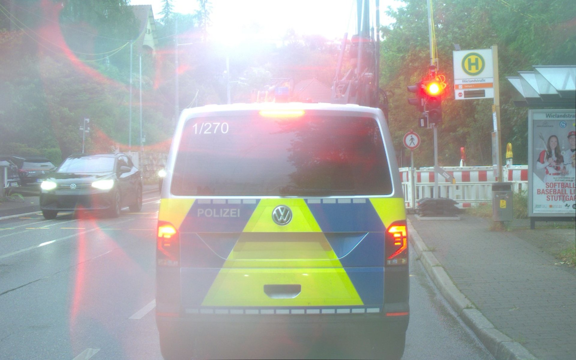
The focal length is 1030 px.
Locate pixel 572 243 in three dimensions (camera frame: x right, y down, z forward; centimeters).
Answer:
(453, 106, 1627)

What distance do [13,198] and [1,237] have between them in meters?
13.8

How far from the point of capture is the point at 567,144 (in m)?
19.0

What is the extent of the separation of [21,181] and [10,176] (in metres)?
2.68

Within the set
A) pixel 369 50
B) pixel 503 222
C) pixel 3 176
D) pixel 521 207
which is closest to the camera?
pixel 503 222

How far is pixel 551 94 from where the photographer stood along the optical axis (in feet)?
52.3

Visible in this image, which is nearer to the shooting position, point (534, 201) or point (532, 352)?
point (532, 352)

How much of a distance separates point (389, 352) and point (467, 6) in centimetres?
2667

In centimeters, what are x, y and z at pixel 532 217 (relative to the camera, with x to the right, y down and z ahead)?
(531, 89, 2212)

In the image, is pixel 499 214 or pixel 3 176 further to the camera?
pixel 3 176

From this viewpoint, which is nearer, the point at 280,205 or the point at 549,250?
the point at 280,205

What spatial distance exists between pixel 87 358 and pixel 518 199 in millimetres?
12851

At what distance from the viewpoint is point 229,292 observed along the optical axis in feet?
23.0

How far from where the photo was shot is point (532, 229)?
62.3 ft

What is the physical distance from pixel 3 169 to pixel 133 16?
108ft

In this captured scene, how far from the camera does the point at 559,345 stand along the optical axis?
796 centimetres

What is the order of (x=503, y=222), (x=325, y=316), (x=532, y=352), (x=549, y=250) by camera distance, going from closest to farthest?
1. (x=325, y=316)
2. (x=532, y=352)
3. (x=549, y=250)
4. (x=503, y=222)

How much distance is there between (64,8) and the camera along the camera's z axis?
48.8 meters

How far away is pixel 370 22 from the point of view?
58078mm

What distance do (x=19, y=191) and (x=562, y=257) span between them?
22001 mm

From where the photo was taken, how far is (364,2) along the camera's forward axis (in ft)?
188

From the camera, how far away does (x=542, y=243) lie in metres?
16.4

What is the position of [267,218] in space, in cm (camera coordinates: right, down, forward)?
(-13, 29, 700)
